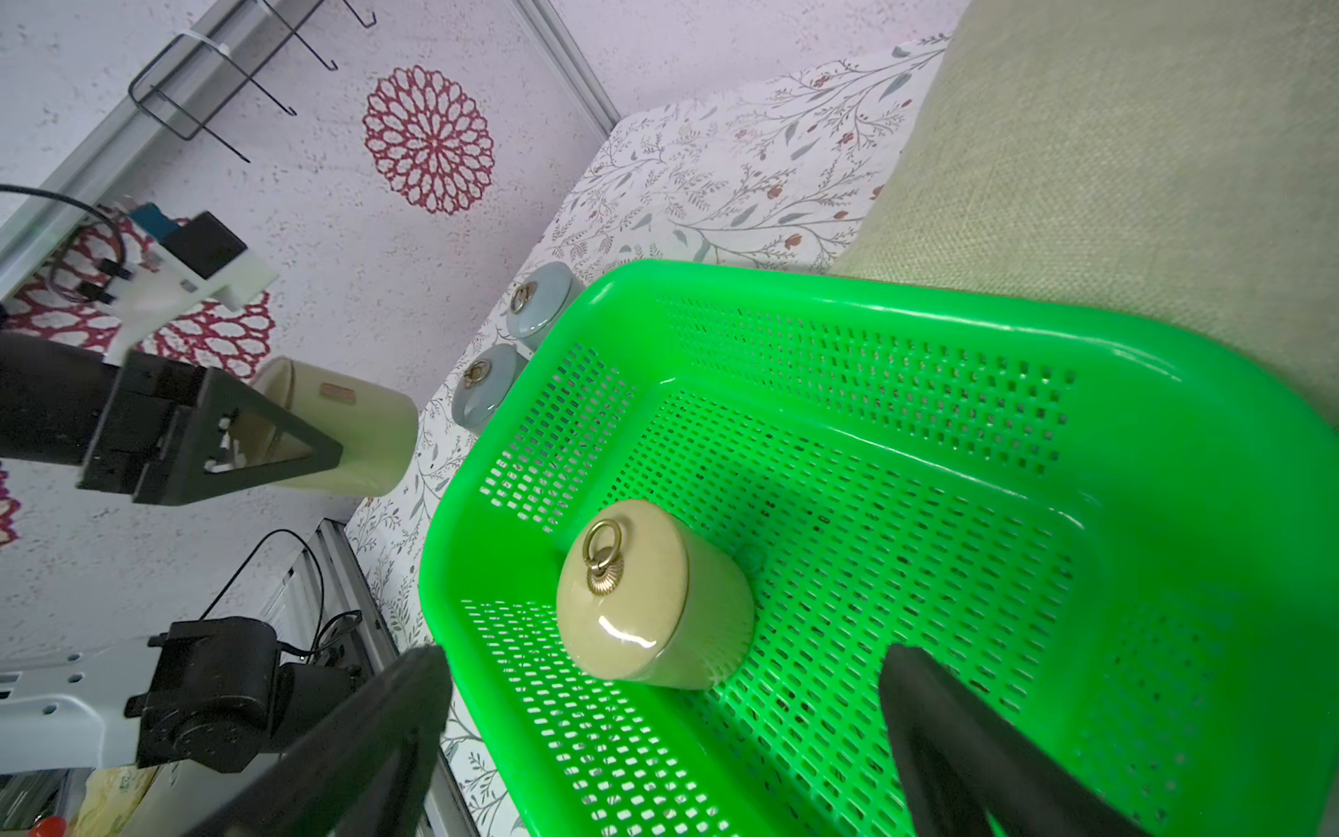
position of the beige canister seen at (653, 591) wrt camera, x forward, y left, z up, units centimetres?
[21.5, 0.5, -7.7]
